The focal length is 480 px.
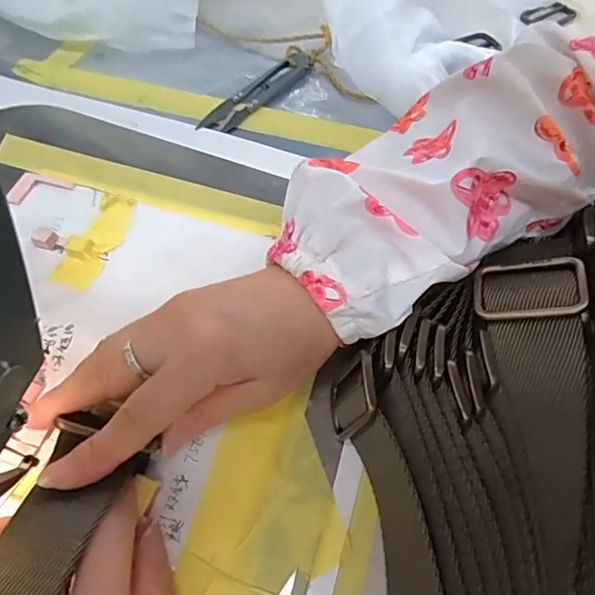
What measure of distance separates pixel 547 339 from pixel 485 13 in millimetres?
326

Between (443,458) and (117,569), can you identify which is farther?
(443,458)

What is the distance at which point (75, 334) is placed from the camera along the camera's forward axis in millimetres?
253

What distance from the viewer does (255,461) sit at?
8.67 inches

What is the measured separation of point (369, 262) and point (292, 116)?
183mm

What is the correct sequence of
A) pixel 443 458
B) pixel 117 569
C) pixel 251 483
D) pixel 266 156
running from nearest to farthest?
pixel 117 569 < pixel 443 458 < pixel 251 483 < pixel 266 156

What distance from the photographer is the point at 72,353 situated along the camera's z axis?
248mm

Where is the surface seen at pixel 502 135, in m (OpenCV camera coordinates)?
(0.094, -0.074, 0.221)

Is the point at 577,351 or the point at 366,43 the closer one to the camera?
the point at 577,351

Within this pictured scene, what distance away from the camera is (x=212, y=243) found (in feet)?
0.94

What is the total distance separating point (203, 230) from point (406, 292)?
0.14m

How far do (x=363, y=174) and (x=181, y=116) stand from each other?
0.575 feet

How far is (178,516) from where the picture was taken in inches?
8.25

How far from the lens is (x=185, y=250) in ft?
0.93

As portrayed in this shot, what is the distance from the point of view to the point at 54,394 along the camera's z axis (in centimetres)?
20.7

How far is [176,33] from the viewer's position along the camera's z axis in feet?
1.23

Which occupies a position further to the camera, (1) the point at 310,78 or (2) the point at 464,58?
(1) the point at 310,78

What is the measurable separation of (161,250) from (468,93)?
0.19 metres

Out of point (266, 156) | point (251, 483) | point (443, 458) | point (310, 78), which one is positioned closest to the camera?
point (443, 458)

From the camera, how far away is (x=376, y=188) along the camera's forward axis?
224mm

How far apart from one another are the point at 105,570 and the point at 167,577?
3.2 cm

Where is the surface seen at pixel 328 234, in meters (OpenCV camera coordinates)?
(0.013, -0.026, 0.203)

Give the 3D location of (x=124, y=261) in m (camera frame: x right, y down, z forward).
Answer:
(-0.100, -0.021, 0.278)
